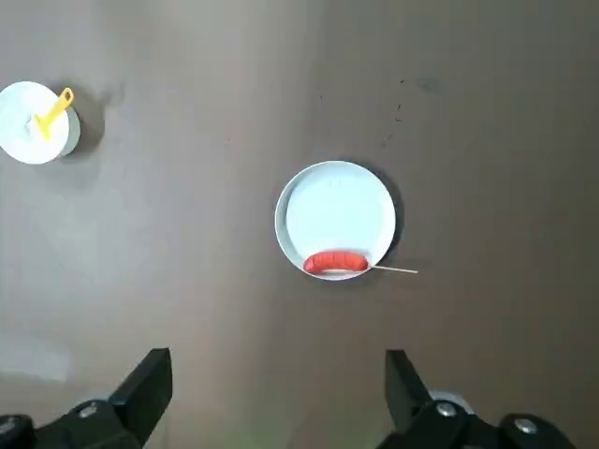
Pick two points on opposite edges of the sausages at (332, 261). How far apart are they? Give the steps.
True span: about 9.5 cm
Endpoints: (304, 262), (367, 260)
Apparent span = sqrt((367 - 304)^2 + (262 - 260)^2) = 63 px
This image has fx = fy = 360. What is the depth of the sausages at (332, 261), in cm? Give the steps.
Distance from the camera = focal length * true span / apparent span = 360 * 9.5 / 63 = 54.3 cm
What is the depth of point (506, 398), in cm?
59.4
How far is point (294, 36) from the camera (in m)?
0.537
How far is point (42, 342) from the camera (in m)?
0.630
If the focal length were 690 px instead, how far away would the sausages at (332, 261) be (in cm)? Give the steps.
Distance from the camera = focal length * true span / apparent span = 690 * 9.5 / 63 = 104.0 cm
